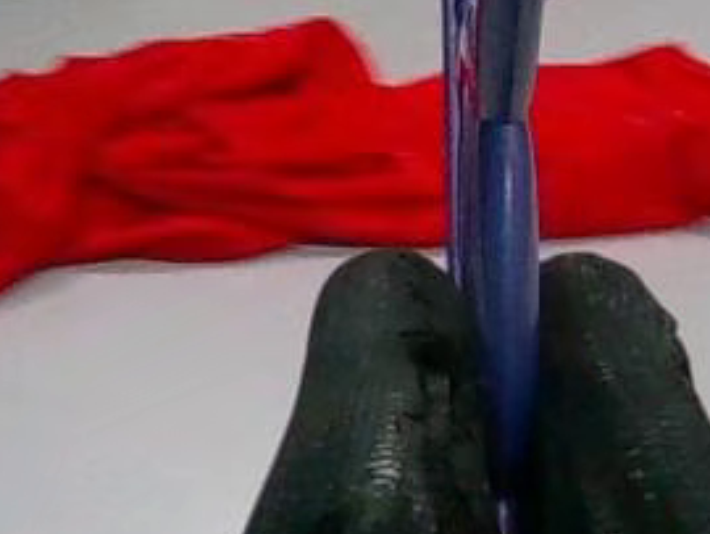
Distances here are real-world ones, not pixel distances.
> Can you estimate how far pixel (356, 224) is from pixel (477, 382)?
I get 0.349 m.
> Depth reading at pixel (477, 382)?
That's 0.079 m.
> How far does the camera sit from pixel (211, 272)?
Maybe 0.425 m.
> How far is pixel (356, 224) from where the picture was taken?
Roughly 0.427 m.
